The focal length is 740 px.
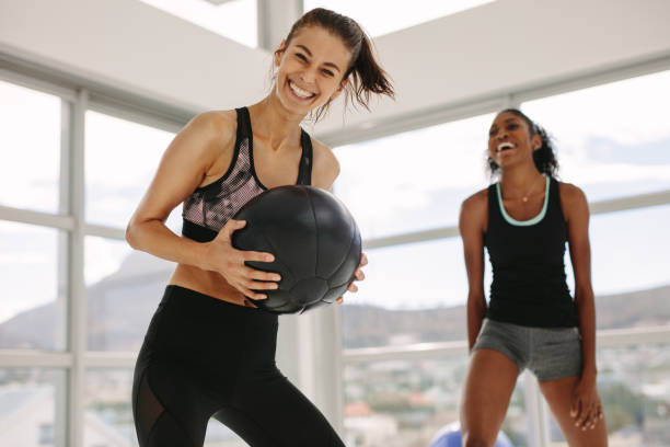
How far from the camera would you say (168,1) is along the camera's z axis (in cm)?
504

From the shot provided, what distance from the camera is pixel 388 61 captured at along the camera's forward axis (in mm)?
4793

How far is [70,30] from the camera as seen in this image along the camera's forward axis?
3.99m

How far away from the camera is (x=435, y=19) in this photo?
4570 millimetres

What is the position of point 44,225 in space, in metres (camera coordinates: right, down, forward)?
(-1.76, 0.01, 4.48)

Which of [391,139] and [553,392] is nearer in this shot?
[553,392]

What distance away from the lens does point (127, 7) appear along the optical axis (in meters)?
4.12

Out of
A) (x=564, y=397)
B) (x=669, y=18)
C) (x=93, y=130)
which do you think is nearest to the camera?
(x=564, y=397)

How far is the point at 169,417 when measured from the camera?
1563 mm

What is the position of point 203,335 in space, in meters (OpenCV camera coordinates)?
(-0.30, 0.25, 1.68)

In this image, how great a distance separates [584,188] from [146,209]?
12.6ft

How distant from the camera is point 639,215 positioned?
4656 millimetres

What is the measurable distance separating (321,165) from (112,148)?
3344mm

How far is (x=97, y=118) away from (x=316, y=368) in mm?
2504

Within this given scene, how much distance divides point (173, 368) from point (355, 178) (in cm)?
442

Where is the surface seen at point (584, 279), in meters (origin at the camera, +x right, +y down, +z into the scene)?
(1.02, 0.23, 3.03)

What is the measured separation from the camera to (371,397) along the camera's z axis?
220 inches

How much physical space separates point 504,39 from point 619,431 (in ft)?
8.10

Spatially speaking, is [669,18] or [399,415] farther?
[399,415]

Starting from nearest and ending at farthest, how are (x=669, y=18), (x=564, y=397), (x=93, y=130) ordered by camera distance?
(x=564, y=397) < (x=669, y=18) < (x=93, y=130)

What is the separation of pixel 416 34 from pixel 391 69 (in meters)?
0.30

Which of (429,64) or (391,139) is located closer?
(429,64)

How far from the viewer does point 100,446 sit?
465cm
